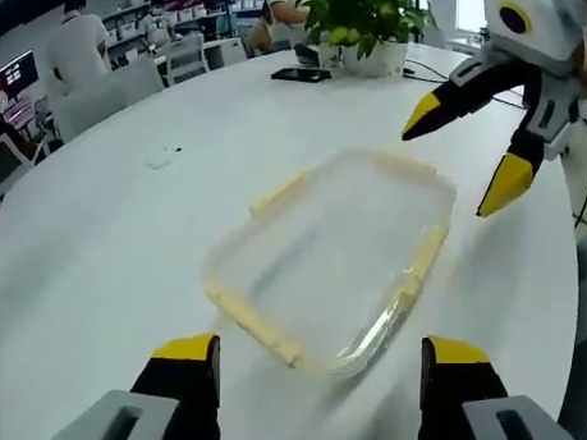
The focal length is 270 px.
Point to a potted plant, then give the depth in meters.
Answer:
(358,19), 0.550 meters

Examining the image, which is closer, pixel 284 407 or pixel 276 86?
pixel 284 407

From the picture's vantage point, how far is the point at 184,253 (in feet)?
0.83

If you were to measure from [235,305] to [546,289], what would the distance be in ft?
0.90

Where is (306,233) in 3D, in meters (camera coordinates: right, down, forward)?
(0.012, 0.013, 0.258)

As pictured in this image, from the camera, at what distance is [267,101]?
548 millimetres

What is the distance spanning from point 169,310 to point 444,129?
0.48m

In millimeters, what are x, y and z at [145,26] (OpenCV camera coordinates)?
(-2930, -3571, 3548)

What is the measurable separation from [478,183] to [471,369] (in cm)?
30.3

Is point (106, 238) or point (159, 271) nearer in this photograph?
point (159, 271)

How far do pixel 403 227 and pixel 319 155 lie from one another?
0.16 meters

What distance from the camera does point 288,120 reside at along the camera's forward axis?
457mm

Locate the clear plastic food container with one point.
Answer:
(333, 250)

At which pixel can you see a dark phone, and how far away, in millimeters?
(301, 73), 683 millimeters

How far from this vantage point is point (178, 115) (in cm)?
56.3

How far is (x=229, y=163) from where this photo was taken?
1.205ft

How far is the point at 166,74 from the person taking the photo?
2498 millimetres

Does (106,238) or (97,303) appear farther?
(106,238)

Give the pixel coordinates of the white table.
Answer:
(83, 269)

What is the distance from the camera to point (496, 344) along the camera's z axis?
0.15 metres

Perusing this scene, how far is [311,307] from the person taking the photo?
0.657ft
